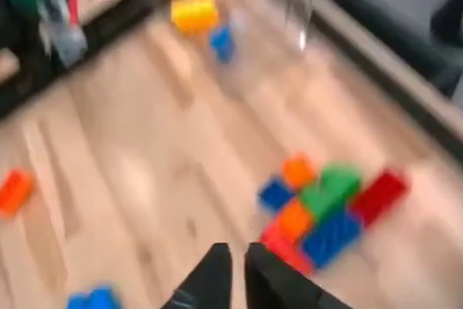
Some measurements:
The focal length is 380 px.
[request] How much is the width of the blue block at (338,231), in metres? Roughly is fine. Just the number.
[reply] 0.03
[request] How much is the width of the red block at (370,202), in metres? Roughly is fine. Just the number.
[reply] 0.03
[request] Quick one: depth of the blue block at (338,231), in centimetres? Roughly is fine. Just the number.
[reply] 38
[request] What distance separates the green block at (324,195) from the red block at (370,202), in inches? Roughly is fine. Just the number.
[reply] 2
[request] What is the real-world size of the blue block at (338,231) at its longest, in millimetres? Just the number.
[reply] 61
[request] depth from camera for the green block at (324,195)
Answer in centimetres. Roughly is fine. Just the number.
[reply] 39
